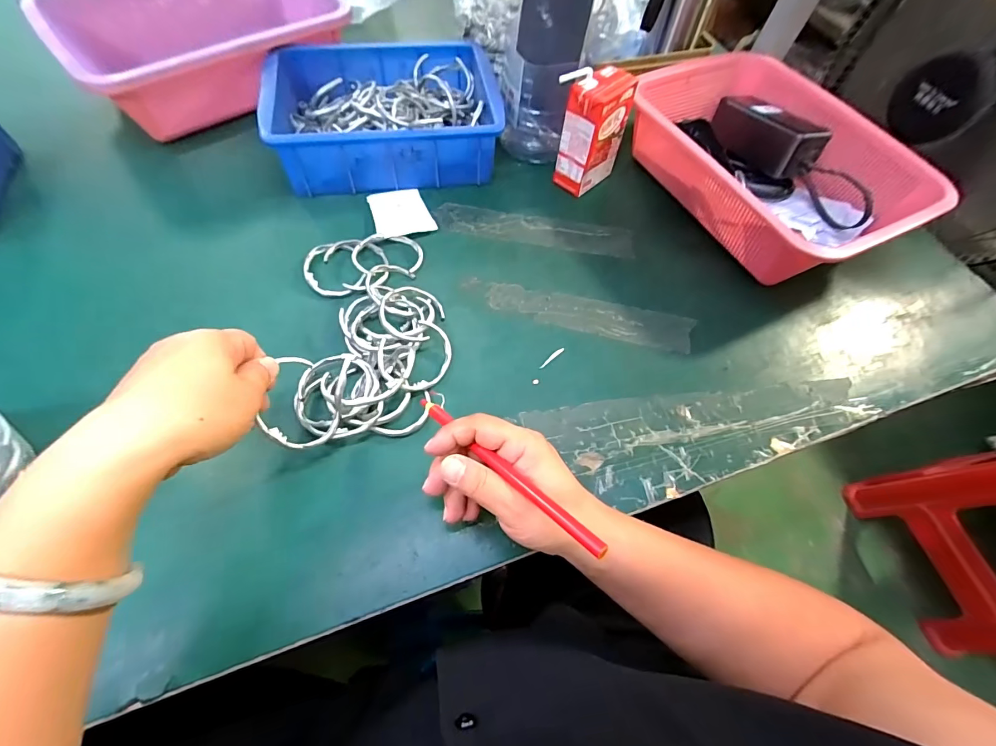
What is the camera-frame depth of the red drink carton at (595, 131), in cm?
45.9
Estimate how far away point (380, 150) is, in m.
0.448
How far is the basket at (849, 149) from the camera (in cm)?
47.4
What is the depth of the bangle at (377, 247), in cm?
42.3
